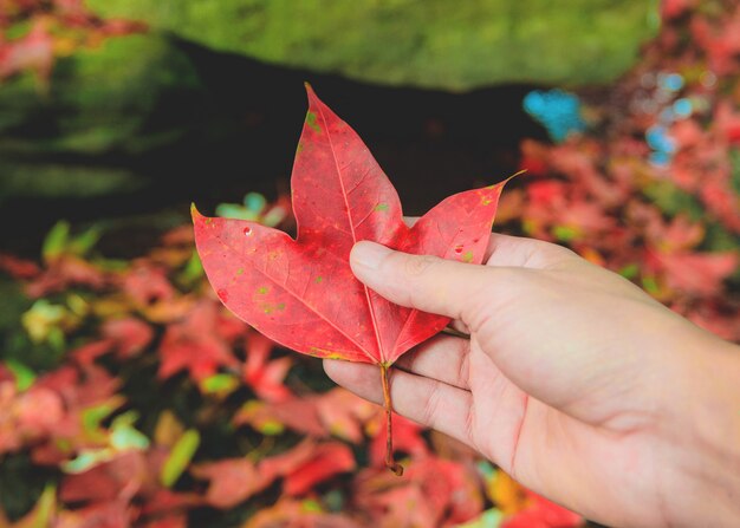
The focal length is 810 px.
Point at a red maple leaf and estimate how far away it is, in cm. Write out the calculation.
Location: (324, 243)
Opposite edges: (218, 289), (498, 197)
Span in pixels = sqrt((498 - 218)^2 + (289 - 197)^2) = 295 px
True span: about 12.8 cm
Distance from the camera = focal length * true span / span in pixels = 810 * 12.8 / 295 = 35.1 cm
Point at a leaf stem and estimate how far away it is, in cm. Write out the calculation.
Location: (389, 425)
Opposite edges: (383, 365), (396, 475)
Span in pixels = sqrt((396 - 383)^2 + (475 - 365)^2) = 111 px
True span: about 4.6 cm
Distance from the camera = focal length * true span / span in pixels = 810 * 4.6 / 111 = 33.6 cm
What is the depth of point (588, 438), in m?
0.376
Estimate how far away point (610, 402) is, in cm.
35.8
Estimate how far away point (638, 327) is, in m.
0.352
